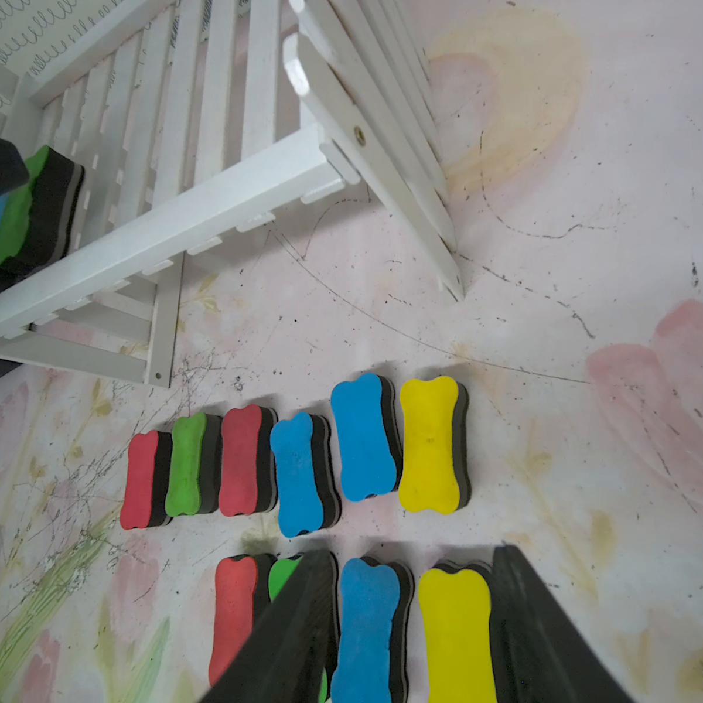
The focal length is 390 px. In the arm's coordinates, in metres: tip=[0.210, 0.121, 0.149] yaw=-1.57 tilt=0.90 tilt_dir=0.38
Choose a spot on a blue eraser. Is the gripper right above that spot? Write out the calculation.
Blue eraser: at (362, 401)
Going straight down, the gripper lands at: (515, 530)
Gap right in the image ≈ -0.086 m
Gap up in the image ≈ 0.069 m
Image right, in the arm's axes = (cos(yaw), sin(yaw)) = (cos(-1.57), sin(-1.57)) = (0.001, -1.000)
Image up, in the arm's axes = (-sin(yaw), cos(yaw)) = (1.000, 0.001)
Move = gap right × image right + gap up × image up = -0.086 × (0.001, -1.000) + 0.069 × (1.000, 0.001) = (0.069, 0.086) m
Target = tip + move = (0.210, 0.121) + (0.069, 0.086) = (0.279, 0.207) m
Length of the move = √(0.069² + 0.086²) = 0.110 m
Lined up (within 0.02 m)? 0.110 ≥ 0.02, so no
